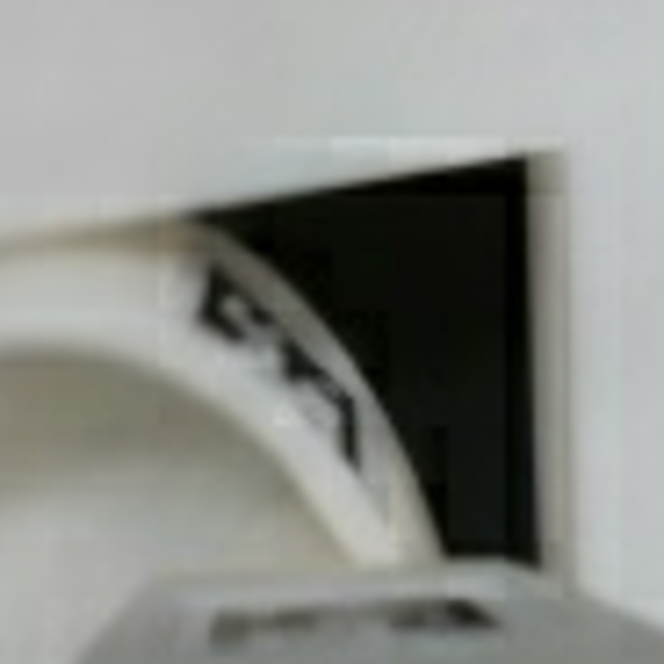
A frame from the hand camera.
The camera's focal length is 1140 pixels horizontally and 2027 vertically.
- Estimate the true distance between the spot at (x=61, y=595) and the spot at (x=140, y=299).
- Around 33 millimeters.
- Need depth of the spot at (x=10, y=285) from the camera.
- I'd say 118 millimeters.
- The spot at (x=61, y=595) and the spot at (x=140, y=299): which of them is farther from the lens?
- The spot at (x=61, y=595), I'd say.
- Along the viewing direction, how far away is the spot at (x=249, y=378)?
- Maybe 119 millimeters.
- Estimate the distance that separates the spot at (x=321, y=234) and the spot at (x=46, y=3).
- Close to 42 millimeters.
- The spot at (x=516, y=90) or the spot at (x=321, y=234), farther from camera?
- I think the spot at (x=321, y=234).
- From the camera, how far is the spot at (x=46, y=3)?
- Close to 113 millimeters.
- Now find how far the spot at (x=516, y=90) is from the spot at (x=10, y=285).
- Somewhere around 53 millimeters.
